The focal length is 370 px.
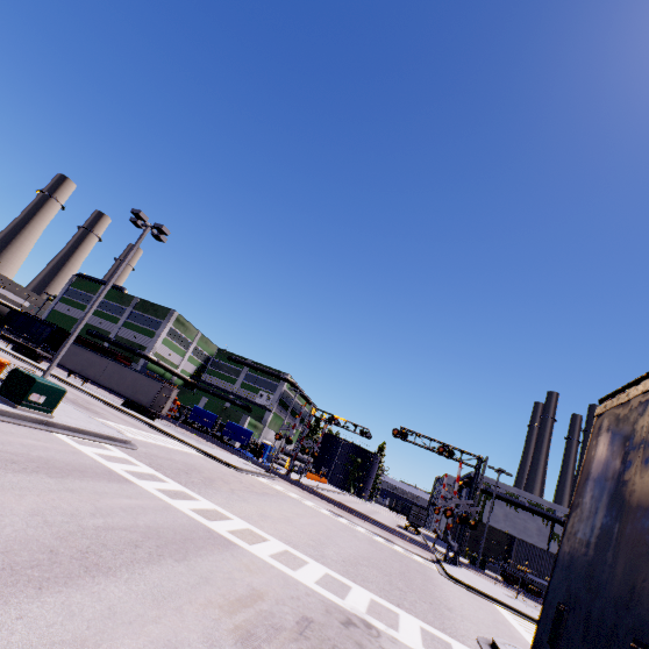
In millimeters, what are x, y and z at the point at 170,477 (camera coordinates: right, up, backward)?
(-6011, -5957, -14203)

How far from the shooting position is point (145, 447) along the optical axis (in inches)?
737

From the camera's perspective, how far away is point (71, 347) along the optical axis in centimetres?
4030

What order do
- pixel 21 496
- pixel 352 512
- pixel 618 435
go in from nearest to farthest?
pixel 618 435 → pixel 21 496 → pixel 352 512

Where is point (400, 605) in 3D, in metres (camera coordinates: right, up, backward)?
(2.27, -8.57, -11.48)

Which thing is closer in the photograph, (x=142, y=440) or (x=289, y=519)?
(x=289, y=519)

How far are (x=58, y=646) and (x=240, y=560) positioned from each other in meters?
5.58

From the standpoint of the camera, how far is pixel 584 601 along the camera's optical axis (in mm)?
3222

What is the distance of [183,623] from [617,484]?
555 cm

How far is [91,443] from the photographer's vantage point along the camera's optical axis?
13.6 metres

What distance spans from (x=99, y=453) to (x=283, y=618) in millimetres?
9320

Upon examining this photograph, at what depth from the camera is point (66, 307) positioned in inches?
2516

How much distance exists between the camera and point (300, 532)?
15.6m

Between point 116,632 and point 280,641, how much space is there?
9.03ft

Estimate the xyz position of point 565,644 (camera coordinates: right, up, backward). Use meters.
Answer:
(2.01, -2.70, -3.23)

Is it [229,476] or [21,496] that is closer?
[21,496]

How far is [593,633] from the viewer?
293cm

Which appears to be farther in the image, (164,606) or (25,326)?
(25,326)

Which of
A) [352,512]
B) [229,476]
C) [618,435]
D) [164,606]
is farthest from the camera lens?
[352,512]

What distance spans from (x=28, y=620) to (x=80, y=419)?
14.5m

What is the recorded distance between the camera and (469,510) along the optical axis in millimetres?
30442

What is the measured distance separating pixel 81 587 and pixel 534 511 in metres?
57.9

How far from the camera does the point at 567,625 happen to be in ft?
10.9
